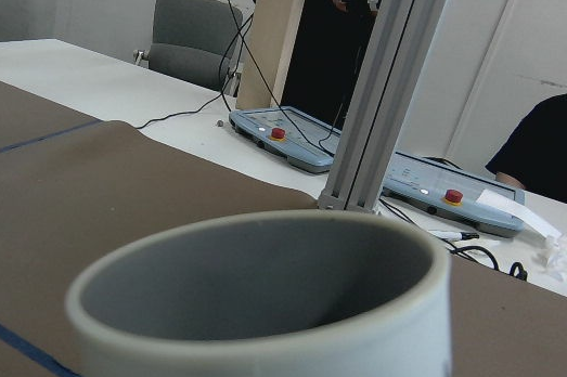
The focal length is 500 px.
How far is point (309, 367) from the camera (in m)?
0.089
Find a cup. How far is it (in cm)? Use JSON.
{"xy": [332, 373], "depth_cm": 8.9}
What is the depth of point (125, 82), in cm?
135.4
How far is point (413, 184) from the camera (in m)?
0.966
